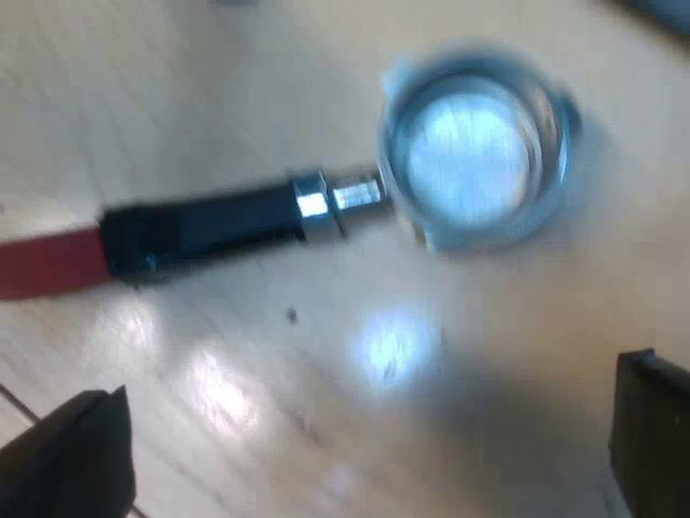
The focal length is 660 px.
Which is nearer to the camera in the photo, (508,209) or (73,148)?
(508,209)

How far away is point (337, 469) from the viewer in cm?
23.6

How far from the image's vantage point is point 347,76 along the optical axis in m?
0.248

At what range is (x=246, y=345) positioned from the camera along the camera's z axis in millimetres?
245

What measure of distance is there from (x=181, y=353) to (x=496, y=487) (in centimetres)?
12.3

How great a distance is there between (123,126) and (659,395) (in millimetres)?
229

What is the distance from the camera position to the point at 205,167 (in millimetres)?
254

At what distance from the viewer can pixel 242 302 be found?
0.247 meters

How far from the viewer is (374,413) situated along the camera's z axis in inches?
9.28

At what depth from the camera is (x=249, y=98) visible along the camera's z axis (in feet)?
0.830

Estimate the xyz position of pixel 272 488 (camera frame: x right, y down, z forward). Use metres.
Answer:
(-0.030, 0.078, 0.238)

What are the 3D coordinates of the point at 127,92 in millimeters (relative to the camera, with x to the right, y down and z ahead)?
(-89, -70, 260)

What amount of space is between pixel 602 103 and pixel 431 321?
97 millimetres

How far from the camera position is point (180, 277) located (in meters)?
0.251

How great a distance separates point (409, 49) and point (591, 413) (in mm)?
146

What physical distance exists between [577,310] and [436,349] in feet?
0.166

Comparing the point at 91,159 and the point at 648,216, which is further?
the point at 91,159

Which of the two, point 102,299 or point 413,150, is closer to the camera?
point 413,150

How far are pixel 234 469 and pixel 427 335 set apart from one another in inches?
3.38

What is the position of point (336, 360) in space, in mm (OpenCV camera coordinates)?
(-7, 33, 239)

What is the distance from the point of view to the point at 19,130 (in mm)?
265
